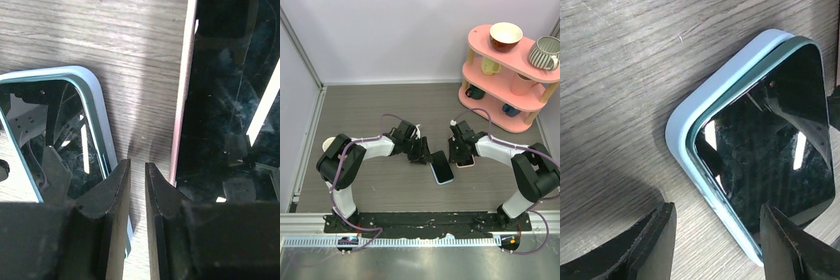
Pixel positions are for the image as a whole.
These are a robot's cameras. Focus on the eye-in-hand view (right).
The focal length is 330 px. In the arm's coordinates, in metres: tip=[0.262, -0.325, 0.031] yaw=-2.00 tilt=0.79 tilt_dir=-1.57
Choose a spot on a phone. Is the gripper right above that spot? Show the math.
Phone: at (777, 143)
Going straight down, the gripper lands at: (704, 201)
Gap right in the picture ≈ 0.039 m
Gap up in the picture ≈ 0.020 m
Picture right, in the arm's axes = (cos(yaw), sin(yaw)) = (cos(-2.00), sin(-2.00)) = (-0.416, -0.909)
Picture up, in the arm's axes = (-sin(yaw), cos(yaw)) = (0.909, -0.416)
Move = gap right * picture right + gap up * picture up = 0.039 * (-0.416, -0.909) + 0.020 * (0.909, -0.416) = (0.002, -0.044) m
Goal = tip + move = (0.262, -0.325) + (0.002, -0.044) = (0.264, -0.369) m
Length of the move = sqrt(0.002^2 + (-0.044)^2) = 0.044 m
Lined up (within 0.02 m)? 0.044 >= 0.02, so no
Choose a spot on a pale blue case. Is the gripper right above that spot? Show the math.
Pale blue case: at (686, 131)
Going straight down, the gripper lands at: (704, 201)
Gap right in the picture ≈ -0.011 m
Gap up in the picture ≈ 0.041 m
Picture right, in the arm's axes = (cos(yaw), sin(yaw)) = (cos(-2.00), sin(-2.00)) = (-0.416, -0.909)
Picture up, in the arm's axes = (-sin(yaw), cos(yaw)) = (0.909, -0.416)
Move = gap right * picture right + gap up * picture up = -0.011 * (-0.416, -0.909) + 0.041 * (0.909, -0.416) = (0.042, -0.007) m
Goal = tip + move = (0.262, -0.325) + (0.042, -0.007) = (0.304, -0.332) m
Length of the move = sqrt(0.042^2 + (-0.007)^2) = 0.043 m
Lined up (within 0.02 m)? 0.043 >= 0.02, so no
